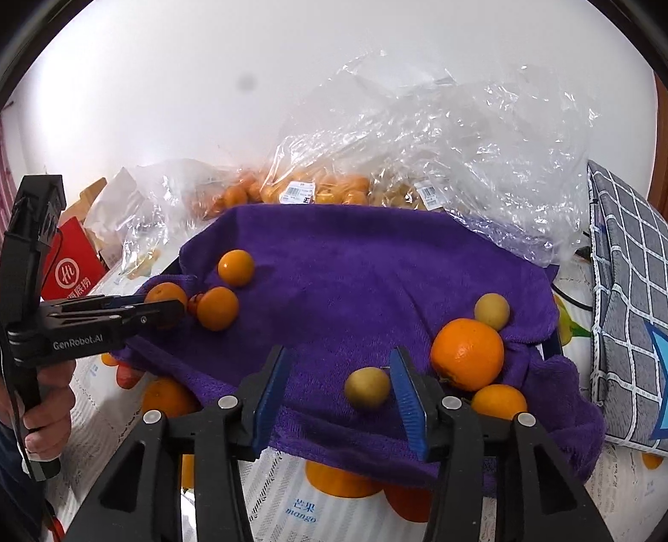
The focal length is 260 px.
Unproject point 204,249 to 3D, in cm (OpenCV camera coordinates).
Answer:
(-14.3, -2.6, 26.6)

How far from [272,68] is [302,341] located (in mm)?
435

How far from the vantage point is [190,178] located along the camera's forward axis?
1.139 ft

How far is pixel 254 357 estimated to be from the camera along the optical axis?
17.3 cm

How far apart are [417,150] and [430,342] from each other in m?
0.23

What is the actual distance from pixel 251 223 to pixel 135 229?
0.21 meters

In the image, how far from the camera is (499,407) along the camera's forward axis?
0.10 meters

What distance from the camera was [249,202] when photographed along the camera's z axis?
1.353 feet

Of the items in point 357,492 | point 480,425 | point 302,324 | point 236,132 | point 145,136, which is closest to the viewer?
point 480,425

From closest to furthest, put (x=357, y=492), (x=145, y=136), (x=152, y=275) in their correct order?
(x=357, y=492) < (x=152, y=275) < (x=145, y=136)

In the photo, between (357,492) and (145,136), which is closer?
(357,492)

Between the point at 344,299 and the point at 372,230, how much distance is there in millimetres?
86

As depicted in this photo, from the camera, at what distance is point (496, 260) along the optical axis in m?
0.19

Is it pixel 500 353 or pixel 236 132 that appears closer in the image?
pixel 500 353

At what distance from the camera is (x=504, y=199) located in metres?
0.21

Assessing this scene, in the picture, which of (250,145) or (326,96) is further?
(250,145)

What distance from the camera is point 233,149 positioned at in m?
0.46

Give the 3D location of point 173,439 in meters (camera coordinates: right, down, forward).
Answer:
(-0.051, 0.051, 0.058)

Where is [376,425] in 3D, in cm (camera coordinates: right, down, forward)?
(2.3, 8.5, 12.5)

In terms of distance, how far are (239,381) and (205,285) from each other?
0.12 metres

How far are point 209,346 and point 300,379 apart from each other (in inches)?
3.30

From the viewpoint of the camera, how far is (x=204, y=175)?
1.210 feet

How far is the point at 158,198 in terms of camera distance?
12.18 inches
